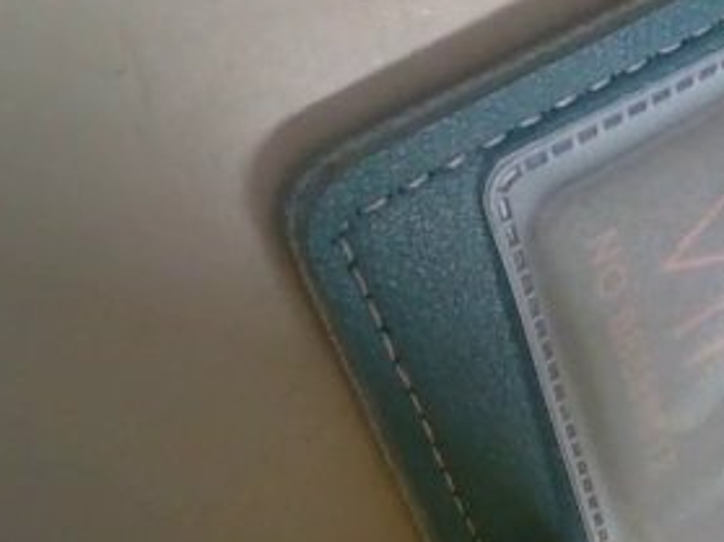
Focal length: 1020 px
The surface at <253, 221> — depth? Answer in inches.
approx. 2.6 in
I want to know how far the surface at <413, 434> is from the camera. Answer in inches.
approx. 3.1 in
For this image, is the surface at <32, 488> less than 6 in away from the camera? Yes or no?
yes
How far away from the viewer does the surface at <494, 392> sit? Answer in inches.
approx. 3.1 in
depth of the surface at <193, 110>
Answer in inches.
approx. 2.5 in
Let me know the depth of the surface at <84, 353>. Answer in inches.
approx. 2.6 in
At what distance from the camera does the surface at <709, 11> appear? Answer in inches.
approx. 2.9 in
